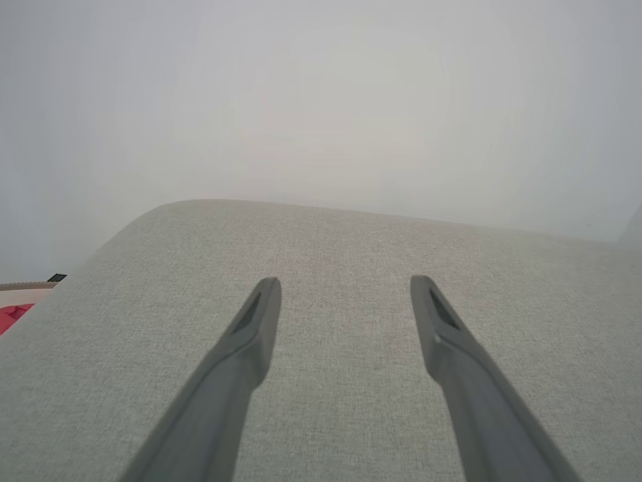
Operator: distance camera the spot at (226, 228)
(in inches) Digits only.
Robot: 17.0
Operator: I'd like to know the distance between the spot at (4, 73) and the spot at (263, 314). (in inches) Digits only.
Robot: 34.5
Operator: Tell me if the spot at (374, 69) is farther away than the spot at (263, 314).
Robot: yes
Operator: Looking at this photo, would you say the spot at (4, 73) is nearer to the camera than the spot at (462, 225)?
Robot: no
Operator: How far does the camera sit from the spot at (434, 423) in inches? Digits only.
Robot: 8.7
